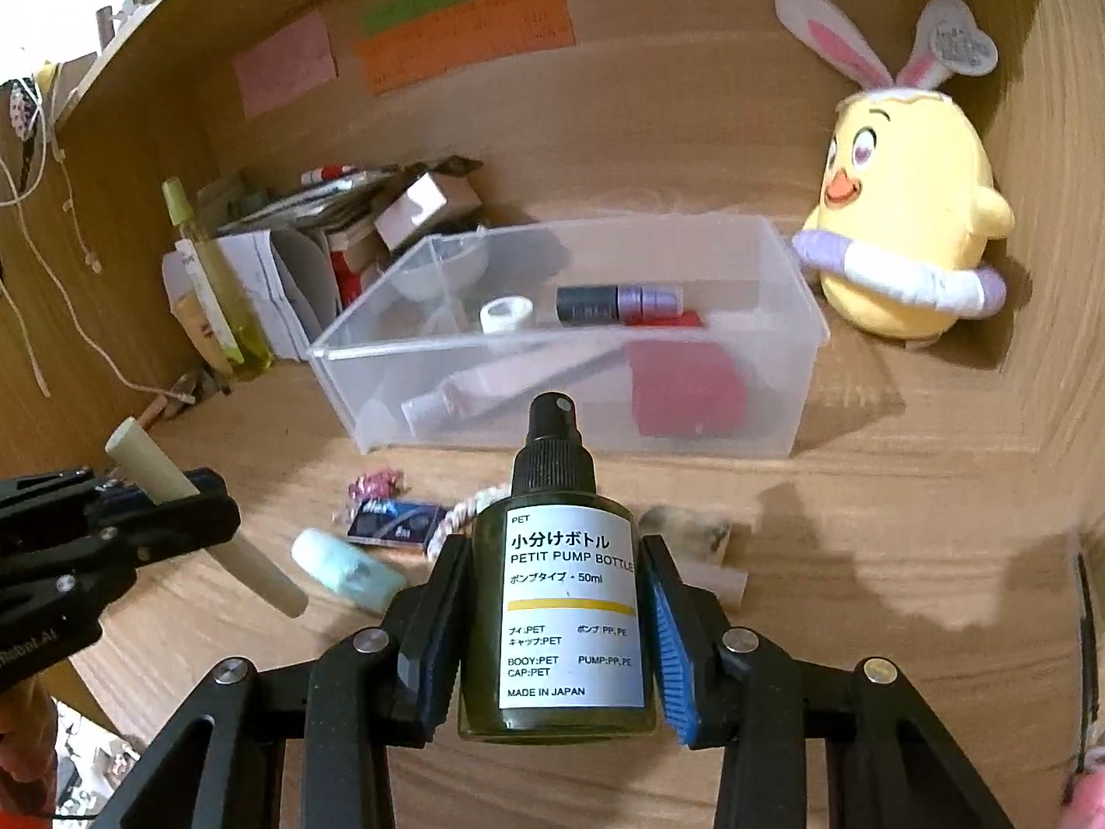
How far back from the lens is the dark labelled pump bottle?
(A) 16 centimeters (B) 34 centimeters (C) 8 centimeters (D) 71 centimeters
C
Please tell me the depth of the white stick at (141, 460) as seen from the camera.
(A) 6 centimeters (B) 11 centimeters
B
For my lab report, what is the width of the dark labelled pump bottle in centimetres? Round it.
3 centimeters
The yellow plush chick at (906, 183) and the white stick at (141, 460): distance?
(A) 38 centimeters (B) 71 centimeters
A
